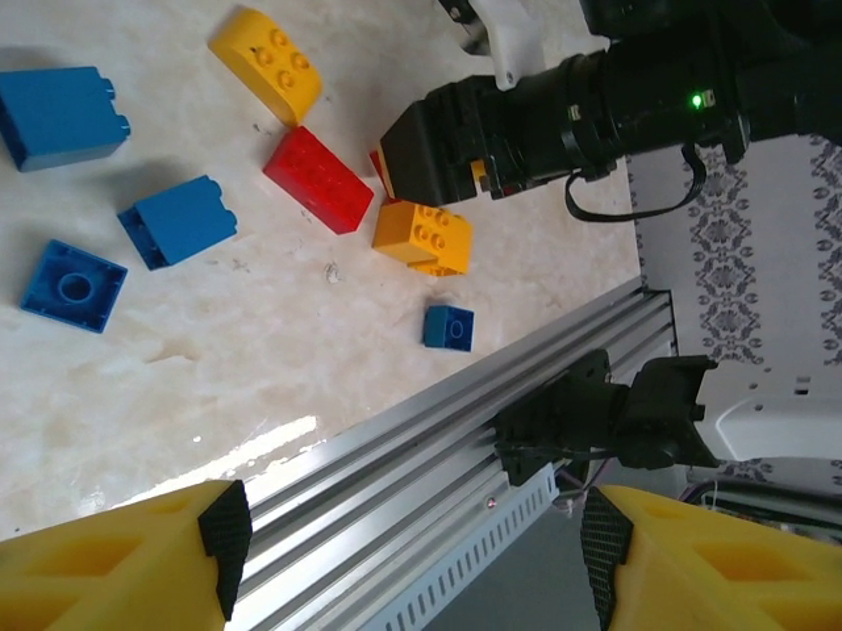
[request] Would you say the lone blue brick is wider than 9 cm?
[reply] No.
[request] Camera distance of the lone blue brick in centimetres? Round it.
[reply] Roughly 38 cm.
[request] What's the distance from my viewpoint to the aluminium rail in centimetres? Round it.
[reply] Roughly 40 cm.
